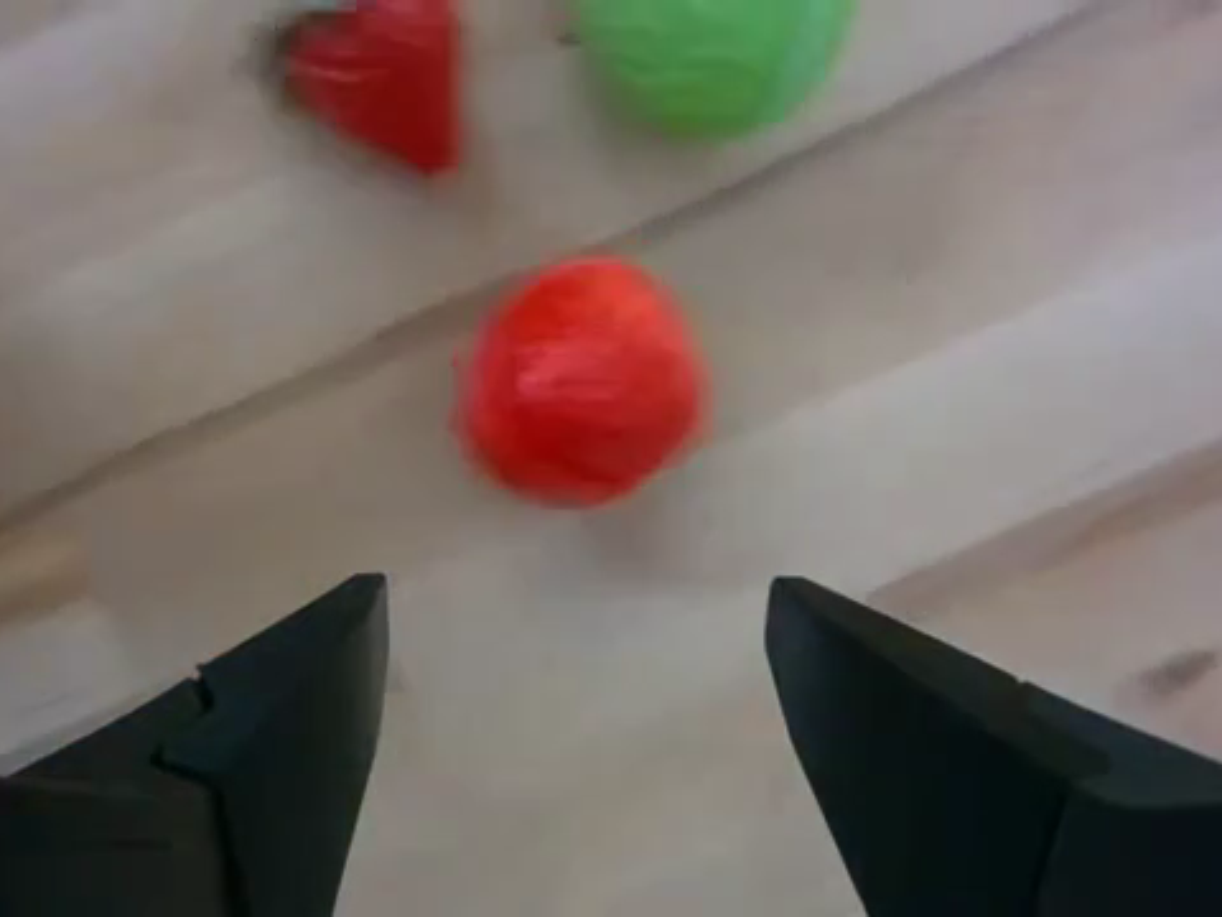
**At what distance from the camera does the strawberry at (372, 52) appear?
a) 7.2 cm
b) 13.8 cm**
b

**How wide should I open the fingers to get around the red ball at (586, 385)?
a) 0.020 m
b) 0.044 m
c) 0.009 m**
b

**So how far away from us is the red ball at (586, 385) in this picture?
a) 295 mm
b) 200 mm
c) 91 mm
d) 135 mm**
d

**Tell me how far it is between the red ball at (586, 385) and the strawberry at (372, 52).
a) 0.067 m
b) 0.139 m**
a

